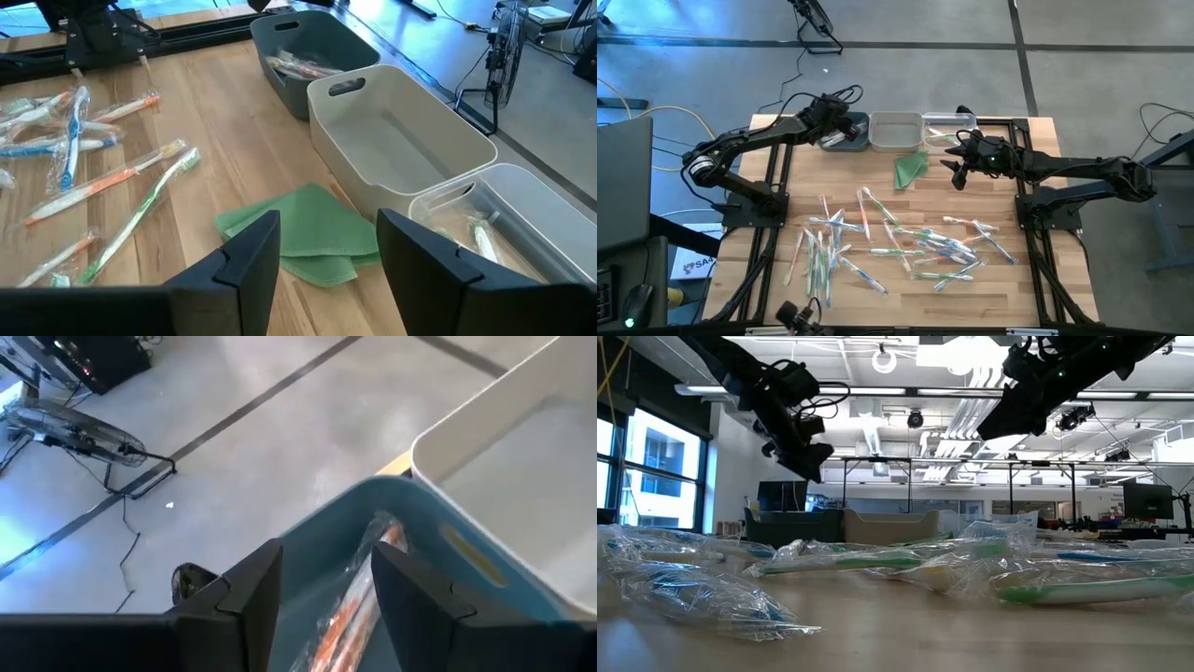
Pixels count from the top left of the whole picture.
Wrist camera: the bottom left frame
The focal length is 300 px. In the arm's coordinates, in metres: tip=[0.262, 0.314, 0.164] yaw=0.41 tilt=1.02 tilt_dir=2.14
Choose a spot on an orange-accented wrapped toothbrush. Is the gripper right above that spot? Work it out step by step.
Orange-accented wrapped toothbrush: pixel (359, 588)
Spot straight below the gripper: (358, 638)
Gap right in the picture: about 0.005 m
Gap up in the picture: about 0.029 m
Picture right, in the arm's axes = (cos(yaw), sin(yaw)) = (cos(0.41), sin(0.41)) = (0.917, 0.399)
Picture up, in the arm's axes = (-sin(yaw), cos(yaw)) = (-0.399, 0.917)
Move = gap right * picture right + gap up * picture up = 0.005 * (0.917, 0.399) + 0.029 * (-0.399, 0.917) = (-0.007, 0.029) m
Goal = tip + move = (0.262, 0.314) + (-0.007, 0.029) = (0.255, 0.343) m
Distance to move = sqrt((-0.007)^2 + 0.029^2) = 0.030 m
Lined up (within 0.02 m)? 0.030 >= 0.02, so no
